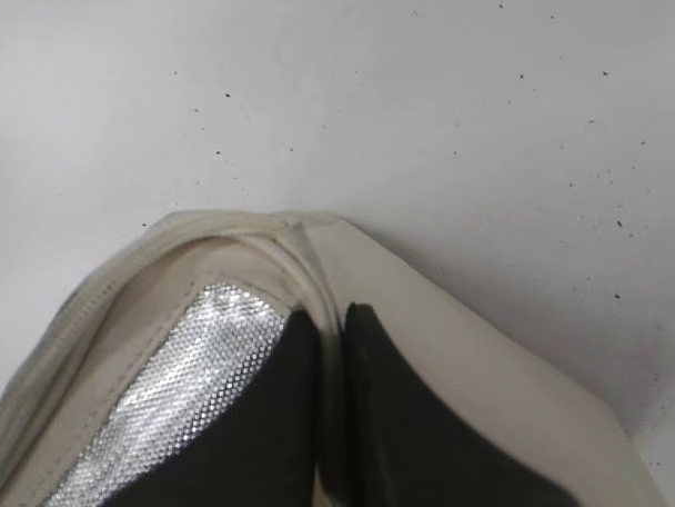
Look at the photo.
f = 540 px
The distance between the lens and the surface at [142, 107] is 226 millimeters.
From the viewpoint of this photo, the surface at [378, 398] is 81 millimeters away.
The picture puts the surface at [490, 177] at a depth of 187 millimeters.
From the viewpoint of this photo, the surface at [484, 285] is 192 millimeters away.
The camera sees the surface at [633, 439] at a depth of 180 millimeters.
Going straight from the surface at [142, 107] to the surface at [400, 51] covers 109 millimeters.
The surface at [241, 200] is at a depth of 214 millimeters.
